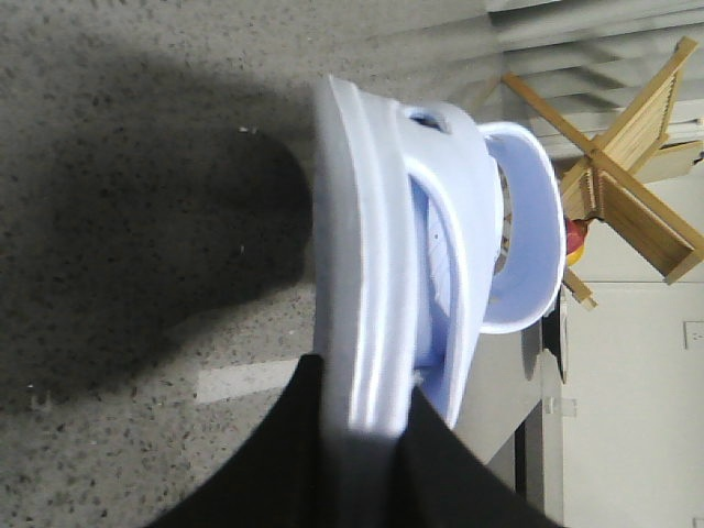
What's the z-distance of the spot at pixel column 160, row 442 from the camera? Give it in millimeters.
Approximately 189 millimeters
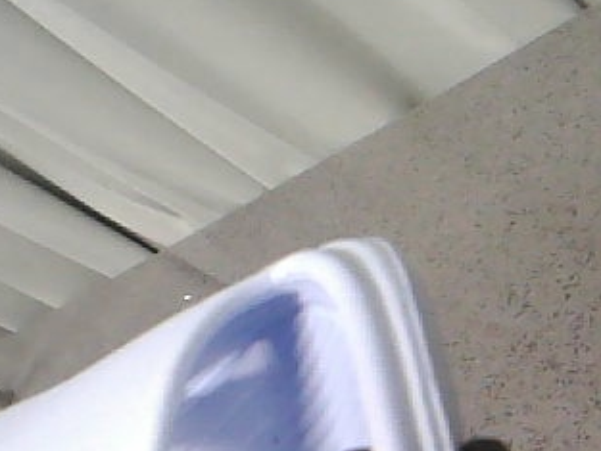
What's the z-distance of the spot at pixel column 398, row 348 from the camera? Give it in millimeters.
Approximately 120 millimeters
